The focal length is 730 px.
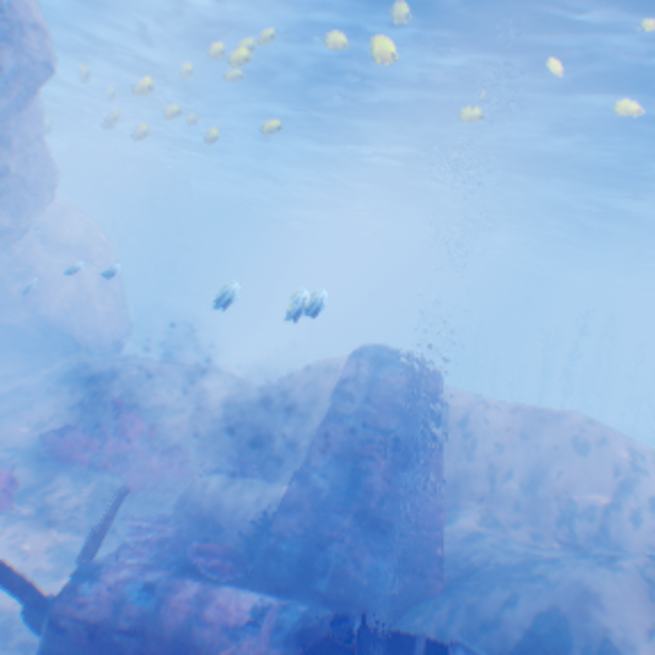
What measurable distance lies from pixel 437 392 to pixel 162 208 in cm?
4337

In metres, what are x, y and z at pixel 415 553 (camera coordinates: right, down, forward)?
(1.31, 3.15, 10.93)

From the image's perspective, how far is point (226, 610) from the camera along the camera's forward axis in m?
8.95

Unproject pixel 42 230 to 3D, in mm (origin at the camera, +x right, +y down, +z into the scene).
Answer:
(-9888, -3548, 26058)

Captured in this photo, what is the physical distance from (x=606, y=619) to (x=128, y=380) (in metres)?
13.8

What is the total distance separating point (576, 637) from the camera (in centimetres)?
855

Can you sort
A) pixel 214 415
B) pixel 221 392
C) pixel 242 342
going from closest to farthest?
pixel 214 415, pixel 221 392, pixel 242 342

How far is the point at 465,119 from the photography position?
51.7 ft

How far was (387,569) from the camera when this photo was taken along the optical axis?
10755 millimetres

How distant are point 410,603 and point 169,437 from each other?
871cm

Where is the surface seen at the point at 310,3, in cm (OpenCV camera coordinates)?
(-45, -921, 1959)

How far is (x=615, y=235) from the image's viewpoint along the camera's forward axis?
146ft

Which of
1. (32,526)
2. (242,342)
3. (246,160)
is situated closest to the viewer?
(32,526)

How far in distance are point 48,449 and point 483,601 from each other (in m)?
9.97

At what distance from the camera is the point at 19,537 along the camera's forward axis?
13.6 meters

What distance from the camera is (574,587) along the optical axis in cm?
905

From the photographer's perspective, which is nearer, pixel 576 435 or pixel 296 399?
pixel 576 435

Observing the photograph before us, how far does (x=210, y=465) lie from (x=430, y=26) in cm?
1282

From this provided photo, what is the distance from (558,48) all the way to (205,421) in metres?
13.5

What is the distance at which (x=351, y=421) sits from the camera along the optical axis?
42.4ft

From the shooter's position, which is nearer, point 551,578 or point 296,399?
point 551,578

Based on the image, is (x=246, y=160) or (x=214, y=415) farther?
(x=246, y=160)

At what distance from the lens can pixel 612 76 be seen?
1986 cm
